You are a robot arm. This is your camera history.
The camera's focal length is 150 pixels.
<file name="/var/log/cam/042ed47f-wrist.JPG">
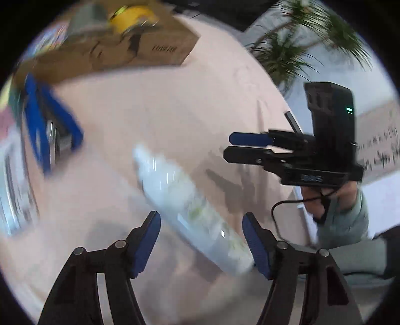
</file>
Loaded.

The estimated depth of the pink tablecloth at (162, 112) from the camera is 20.3 centimetres.
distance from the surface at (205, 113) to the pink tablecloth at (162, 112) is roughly 7.8 centimetres
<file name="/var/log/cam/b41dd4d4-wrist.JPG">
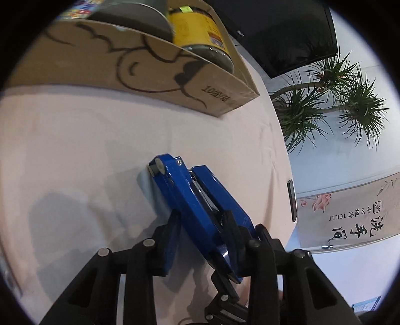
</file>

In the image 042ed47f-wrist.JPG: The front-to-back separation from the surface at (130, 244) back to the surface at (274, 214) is 20.2 centimetres.
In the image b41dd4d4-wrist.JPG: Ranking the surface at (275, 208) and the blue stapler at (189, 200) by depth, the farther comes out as the surface at (275, 208).
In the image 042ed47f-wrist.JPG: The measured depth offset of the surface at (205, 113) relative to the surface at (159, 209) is 9.2 centimetres.
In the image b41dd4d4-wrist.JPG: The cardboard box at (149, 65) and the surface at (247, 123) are 26.5 centimetres apart.
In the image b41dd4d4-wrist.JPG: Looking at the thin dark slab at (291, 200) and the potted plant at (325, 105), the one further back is the potted plant.
